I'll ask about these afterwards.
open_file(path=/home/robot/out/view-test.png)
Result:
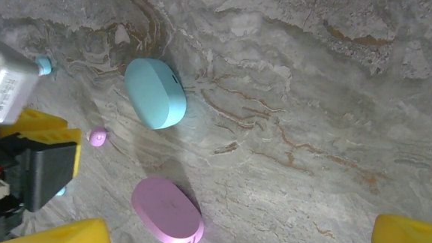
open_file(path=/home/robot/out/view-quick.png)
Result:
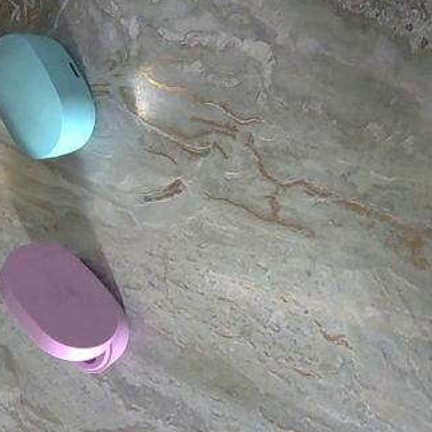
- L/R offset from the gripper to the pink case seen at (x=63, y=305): left 2.3 inches
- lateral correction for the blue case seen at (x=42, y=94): left
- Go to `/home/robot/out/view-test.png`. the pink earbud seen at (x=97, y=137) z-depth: 11.7 inches
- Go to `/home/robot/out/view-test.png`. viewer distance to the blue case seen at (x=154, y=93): 8.8 inches
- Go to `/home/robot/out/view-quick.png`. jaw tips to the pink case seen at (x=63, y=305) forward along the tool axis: 4.1 inches
